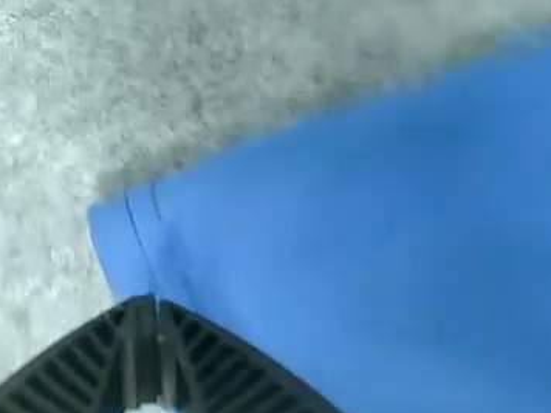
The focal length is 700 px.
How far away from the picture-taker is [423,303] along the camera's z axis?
0.174 meters

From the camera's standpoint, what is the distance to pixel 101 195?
17.9cm

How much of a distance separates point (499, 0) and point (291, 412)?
116mm

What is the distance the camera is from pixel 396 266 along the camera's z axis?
0.172 metres

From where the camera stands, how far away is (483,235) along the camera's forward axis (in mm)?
171

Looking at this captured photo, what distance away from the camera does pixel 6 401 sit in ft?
0.314

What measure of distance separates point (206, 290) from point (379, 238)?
4.4 centimetres

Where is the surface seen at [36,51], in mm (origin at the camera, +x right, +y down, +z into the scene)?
(-60, -39, 171)

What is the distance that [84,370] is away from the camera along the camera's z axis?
0.107 meters

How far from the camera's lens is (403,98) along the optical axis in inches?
6.69

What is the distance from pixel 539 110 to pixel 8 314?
0.142 metres

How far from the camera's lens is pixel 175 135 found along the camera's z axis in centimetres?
17.5

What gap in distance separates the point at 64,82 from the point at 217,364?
94mm

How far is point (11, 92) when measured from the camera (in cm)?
17.2

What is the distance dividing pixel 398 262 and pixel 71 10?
10.1 cm

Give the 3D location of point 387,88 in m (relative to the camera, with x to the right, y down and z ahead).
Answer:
(0.027, -0.029, 0.174)

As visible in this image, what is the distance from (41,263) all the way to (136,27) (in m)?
0.067

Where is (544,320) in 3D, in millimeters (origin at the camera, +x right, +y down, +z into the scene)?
(63, 27, 175)
